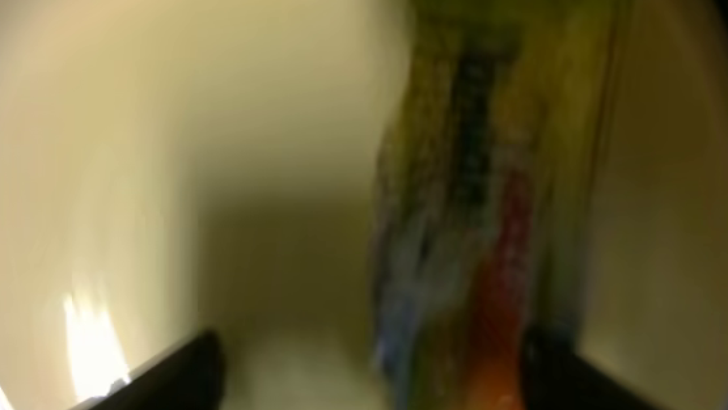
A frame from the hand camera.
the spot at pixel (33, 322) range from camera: 3.7 inches
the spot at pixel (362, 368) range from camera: 4.2 inches
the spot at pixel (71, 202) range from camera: 3.7 inches
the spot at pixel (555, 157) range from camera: 3.9 inches
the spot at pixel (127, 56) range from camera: 3.7 inches
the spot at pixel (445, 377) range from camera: 3.9 inches
